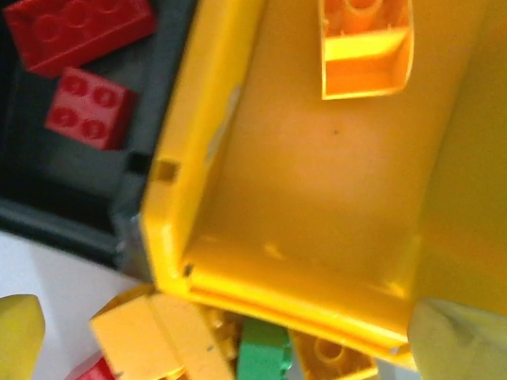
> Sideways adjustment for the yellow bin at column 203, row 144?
Left: 0.8 cm
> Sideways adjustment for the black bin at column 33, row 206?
Left: 8.4 cm
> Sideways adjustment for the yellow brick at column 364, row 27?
Right: 5.2 cm
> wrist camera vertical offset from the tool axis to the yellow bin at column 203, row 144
Up: 2.8 cm
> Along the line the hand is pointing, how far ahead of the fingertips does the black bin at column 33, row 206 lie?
7.0 cm
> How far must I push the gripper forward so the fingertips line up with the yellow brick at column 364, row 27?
8.2 cm
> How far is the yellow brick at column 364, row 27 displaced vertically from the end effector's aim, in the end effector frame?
Up: 6.2 cm
